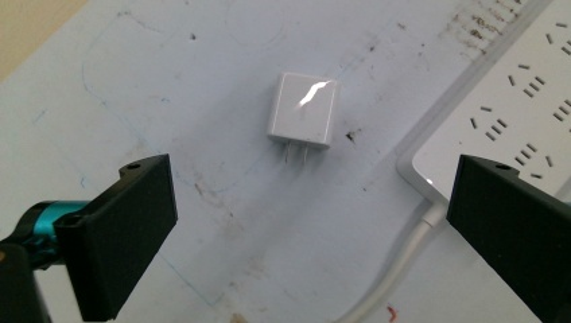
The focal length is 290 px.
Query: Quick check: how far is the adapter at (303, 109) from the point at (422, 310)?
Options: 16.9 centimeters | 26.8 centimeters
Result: 16.9 centimeters
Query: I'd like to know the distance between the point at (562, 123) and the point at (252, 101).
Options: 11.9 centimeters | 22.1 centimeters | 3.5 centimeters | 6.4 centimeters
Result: 22.1 centimeters
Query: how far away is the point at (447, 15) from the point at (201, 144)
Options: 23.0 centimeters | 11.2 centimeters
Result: 23.0 centimeters
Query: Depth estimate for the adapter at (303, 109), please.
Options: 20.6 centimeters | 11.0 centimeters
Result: 20.6 centimeters
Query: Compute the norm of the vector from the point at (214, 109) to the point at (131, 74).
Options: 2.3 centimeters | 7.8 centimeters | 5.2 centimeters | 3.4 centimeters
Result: 7.8 centimeters
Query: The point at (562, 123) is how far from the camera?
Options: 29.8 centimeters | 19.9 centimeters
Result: 19.9 centimeters
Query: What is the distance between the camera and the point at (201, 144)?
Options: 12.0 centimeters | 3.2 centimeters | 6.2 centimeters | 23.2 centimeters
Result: 23.2 centimeters
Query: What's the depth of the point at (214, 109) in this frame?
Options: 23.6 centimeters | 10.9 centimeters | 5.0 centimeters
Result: 23.6 centimeters
